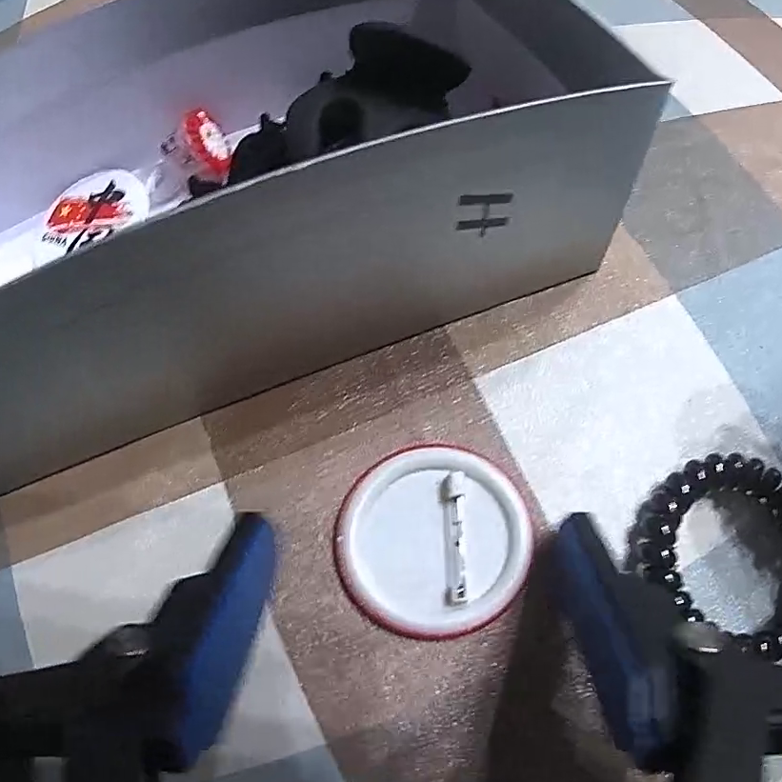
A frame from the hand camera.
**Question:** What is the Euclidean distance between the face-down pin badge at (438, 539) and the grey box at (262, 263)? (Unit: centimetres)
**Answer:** 6.6 cm.

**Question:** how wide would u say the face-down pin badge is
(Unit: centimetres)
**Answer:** 4.2 cm.

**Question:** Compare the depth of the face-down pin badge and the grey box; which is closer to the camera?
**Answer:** The grey box.

